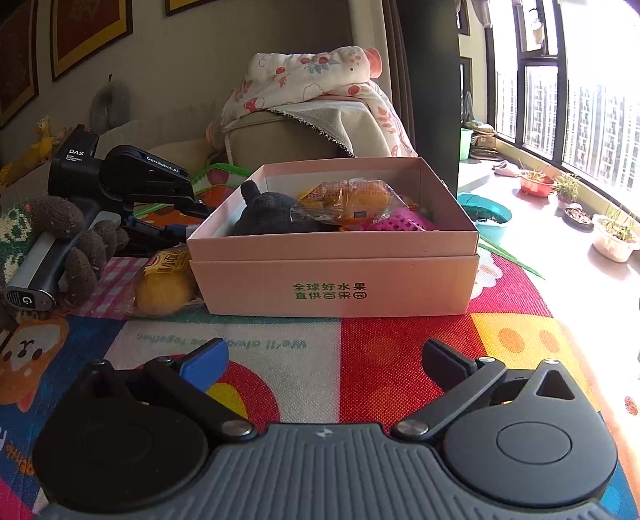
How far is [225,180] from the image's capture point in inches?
19.16

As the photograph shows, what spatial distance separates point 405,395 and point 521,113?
334.4 centimetres

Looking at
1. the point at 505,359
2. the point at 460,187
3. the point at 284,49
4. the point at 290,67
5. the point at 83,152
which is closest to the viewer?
the point at 505,359

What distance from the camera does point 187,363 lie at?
9.3 cm

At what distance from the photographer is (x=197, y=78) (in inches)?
41.52

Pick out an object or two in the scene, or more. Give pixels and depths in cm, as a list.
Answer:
- brown knitted glove [80,248]: 16.1 cm

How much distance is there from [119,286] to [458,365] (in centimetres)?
33.3

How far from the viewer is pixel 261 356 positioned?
0.626 feet

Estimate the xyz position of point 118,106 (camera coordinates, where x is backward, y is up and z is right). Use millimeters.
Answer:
(-1031, 800, -1010)

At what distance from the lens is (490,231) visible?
1116mm

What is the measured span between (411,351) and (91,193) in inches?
11.15

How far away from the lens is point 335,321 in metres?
0.214

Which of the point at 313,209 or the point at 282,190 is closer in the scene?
the point at 313,209

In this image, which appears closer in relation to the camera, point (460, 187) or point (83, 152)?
point (83, 152)

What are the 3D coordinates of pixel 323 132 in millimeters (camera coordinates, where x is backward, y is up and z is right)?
(-391, 195, -2)

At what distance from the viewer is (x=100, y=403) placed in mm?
53

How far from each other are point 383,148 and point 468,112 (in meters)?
3.391

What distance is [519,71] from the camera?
201.9 cm
